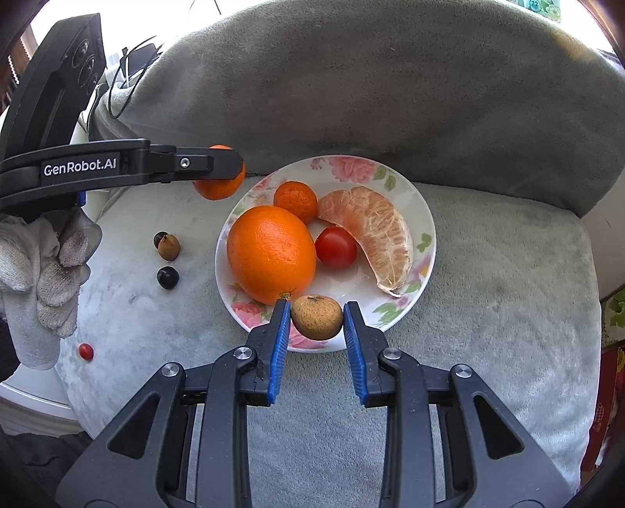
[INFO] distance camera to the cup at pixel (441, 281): No cup in this image
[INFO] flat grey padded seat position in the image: (500, 281)
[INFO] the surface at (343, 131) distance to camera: 20.3 cm
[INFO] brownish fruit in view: Yes
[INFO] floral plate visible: Yes
